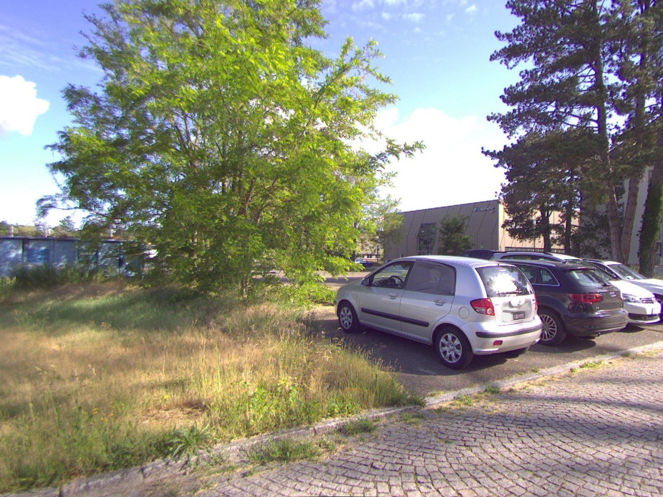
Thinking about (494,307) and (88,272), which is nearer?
(494,307)

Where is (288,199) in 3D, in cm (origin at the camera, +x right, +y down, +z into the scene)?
(-94, -104, 905)

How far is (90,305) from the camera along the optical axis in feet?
29.4

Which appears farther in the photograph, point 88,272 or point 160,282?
point 88,272

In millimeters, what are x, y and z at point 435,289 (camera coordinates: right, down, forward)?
(1523, 574, 5898)

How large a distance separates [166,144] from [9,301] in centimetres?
526

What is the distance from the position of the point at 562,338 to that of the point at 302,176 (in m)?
5.62

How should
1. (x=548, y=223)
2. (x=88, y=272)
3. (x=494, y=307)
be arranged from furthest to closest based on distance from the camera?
(x=548, y=223) → (x=88, y=272) → (x=494, y=307)

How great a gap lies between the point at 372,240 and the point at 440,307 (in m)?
46.1

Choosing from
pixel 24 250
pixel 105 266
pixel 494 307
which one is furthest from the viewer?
pixel 105 266

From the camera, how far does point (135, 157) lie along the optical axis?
30.5ft

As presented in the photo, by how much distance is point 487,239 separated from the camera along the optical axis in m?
62.4

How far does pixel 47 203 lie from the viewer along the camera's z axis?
11.5 meters

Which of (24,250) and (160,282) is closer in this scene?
(160,282)

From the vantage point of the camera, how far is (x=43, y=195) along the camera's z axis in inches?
449

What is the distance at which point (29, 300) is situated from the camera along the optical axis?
33.5 ft

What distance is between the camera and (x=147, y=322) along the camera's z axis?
7.42 m

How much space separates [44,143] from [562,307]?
13667mm

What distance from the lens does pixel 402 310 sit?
638cm

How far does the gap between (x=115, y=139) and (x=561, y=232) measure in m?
45.4

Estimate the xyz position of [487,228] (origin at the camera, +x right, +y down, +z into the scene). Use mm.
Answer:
(24176, -2977, 62400)

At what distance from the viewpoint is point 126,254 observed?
13198 mm

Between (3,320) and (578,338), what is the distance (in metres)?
10.6
